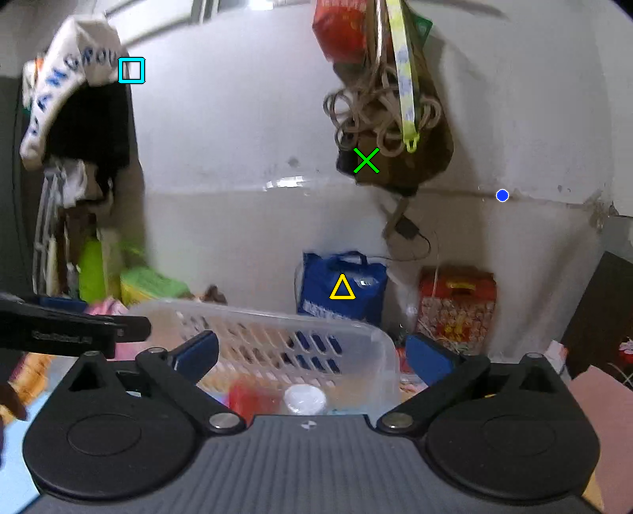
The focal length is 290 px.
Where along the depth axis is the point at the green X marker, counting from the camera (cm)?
62
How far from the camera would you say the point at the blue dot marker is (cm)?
75
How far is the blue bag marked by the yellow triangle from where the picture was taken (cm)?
79
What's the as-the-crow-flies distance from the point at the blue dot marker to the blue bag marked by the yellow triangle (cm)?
57
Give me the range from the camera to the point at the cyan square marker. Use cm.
84
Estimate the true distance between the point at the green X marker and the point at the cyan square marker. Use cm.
107
